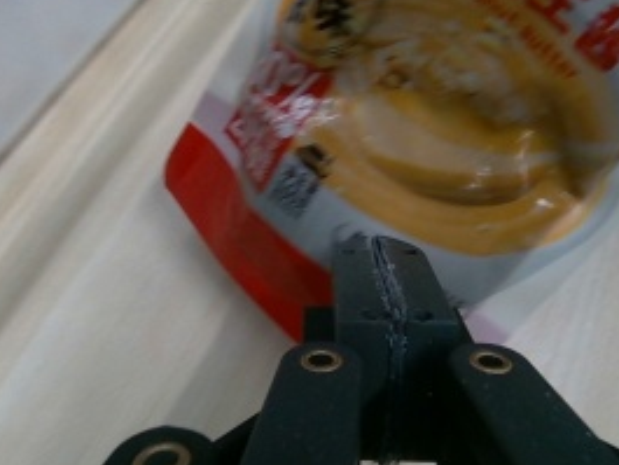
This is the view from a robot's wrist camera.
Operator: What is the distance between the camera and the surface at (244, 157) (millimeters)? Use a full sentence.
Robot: The camera is separated from the surface at (244, 157) by 117 mm.
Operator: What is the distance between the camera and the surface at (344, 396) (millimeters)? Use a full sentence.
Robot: The camera is separated from the surface at (344, 396) by 61 mm.
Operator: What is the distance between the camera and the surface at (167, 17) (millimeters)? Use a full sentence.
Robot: The camera is separated from the surface at (167, 17) by 180 mm.
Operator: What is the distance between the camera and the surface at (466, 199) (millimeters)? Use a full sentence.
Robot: The camera is separated from the surface at (466, 199) by 104 mm.
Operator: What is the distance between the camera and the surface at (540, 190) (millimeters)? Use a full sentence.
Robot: The camera is separated from the surface at (540, 190) by 112 mm.
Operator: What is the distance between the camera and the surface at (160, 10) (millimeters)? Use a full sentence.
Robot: The camera is separated from the surface at (160, 10) by 181 mm.
